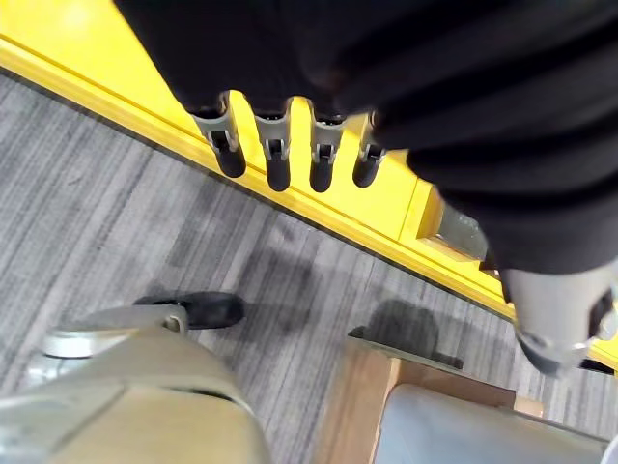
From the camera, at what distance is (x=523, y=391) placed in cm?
83.7

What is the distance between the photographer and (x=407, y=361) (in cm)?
50.6

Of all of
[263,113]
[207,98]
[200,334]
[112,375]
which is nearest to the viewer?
[207,98]

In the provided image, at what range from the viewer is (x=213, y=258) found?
0.568 metres

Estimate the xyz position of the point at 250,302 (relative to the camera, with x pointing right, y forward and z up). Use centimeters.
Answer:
(-12.6, 59.0, -10.1)

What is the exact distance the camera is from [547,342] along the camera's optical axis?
8.8 cm

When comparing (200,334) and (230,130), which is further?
(200,334)

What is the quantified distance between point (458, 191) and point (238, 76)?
6.2 centimetres

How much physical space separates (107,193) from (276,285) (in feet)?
1.106

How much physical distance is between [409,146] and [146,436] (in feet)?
0.500

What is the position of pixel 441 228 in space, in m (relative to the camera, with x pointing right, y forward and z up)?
(0.203, 0.483, 0.035)

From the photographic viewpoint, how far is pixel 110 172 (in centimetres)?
52.4

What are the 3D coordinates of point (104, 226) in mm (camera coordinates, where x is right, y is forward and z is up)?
(-358, 518, 41)

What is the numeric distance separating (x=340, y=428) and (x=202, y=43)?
66.4cm

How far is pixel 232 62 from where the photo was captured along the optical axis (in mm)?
72

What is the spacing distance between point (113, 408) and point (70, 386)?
0.031 metres

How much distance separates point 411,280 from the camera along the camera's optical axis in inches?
28.26

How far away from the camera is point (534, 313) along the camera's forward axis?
0.275 feet

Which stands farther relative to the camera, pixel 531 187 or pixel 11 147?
pixel 11 147

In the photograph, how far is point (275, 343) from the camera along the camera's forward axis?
602 millimetres

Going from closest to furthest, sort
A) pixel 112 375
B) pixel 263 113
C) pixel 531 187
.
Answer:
pixel 531 187, pixel 263 113, pixel 112 375

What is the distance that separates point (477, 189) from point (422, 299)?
70.7 centimetres

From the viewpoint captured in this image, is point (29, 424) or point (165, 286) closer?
point (29, 424)
